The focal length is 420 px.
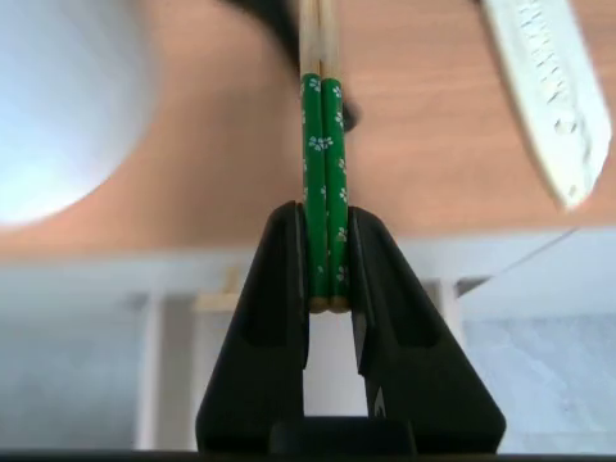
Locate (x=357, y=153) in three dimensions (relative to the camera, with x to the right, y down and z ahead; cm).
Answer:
(2.7, -4.4, 23.7)

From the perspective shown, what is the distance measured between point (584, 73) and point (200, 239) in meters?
0.234

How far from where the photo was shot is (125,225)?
8.92 inches

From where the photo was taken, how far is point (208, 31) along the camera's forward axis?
0.853 feet

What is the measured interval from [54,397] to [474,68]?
1108 mm

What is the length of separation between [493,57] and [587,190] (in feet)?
0.316

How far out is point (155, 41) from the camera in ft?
0.828

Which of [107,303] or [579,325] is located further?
[579,325]

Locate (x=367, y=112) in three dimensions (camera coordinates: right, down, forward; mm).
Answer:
(34, -70, 247)

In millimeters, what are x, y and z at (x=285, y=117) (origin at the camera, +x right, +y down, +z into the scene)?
(-14, -67, 247)

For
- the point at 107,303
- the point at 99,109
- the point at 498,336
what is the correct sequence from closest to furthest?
the point at 99,109 → the point at 107,303 → the point at 498,336

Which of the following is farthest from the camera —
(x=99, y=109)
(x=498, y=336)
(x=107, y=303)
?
(x=498, y=336)

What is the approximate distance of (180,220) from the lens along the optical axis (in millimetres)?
227

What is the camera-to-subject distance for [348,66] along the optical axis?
0.853 ft

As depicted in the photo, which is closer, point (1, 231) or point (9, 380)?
point (1, 231)

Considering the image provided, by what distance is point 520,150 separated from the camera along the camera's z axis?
0.759ft

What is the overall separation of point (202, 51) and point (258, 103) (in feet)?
0.168

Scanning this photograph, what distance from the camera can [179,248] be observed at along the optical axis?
22.2 cm

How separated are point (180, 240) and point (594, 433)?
994 mm

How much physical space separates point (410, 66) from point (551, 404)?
0.890 metres

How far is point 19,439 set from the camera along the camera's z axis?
3.080 feet

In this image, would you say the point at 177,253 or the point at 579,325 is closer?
the point at 177,253

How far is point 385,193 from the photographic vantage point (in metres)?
0.227
